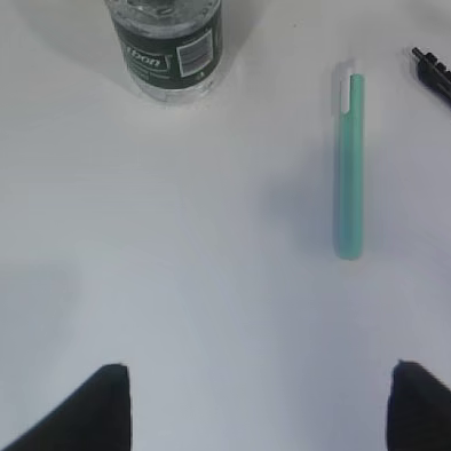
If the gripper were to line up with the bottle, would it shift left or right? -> Left, judging by the image.
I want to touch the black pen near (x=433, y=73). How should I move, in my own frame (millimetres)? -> 113 mm to the right, 52 mm up and 279 mm forward in the gripper frame.
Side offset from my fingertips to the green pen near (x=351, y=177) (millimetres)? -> 59 mm to the right, approximately.
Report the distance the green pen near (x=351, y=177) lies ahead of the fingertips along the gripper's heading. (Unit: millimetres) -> 239 mm or so.
